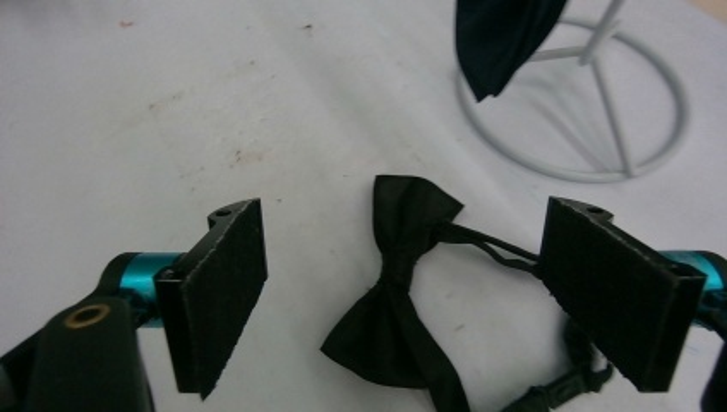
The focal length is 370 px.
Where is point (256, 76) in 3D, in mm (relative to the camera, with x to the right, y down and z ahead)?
(-71, -85, 246)

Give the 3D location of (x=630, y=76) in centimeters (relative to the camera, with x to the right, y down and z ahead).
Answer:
(17.2, -8.3, 23.9)

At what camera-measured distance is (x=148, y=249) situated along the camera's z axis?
0.630 feet

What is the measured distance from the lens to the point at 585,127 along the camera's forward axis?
220mm

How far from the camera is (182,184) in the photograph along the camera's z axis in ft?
0.687

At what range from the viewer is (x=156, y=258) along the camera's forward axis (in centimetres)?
7.5

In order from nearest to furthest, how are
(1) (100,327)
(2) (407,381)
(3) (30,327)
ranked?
(1) (100,327)
(2) (407,381)
(3) (30,327)

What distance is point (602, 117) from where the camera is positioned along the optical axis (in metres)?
0.223

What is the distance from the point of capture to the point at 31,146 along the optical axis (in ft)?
0.739

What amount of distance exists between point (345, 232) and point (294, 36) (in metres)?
0.154

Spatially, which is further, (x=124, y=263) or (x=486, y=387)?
(x=486, y=387)

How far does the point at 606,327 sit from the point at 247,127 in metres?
0.205

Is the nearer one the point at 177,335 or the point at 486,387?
the point at 177,335

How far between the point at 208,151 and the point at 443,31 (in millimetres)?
177

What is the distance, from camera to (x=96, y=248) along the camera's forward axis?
193mm

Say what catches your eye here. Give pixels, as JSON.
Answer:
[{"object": "black bow tie", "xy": [395, 297]}]

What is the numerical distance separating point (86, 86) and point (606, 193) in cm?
32.8

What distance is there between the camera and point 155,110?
9.25 inches
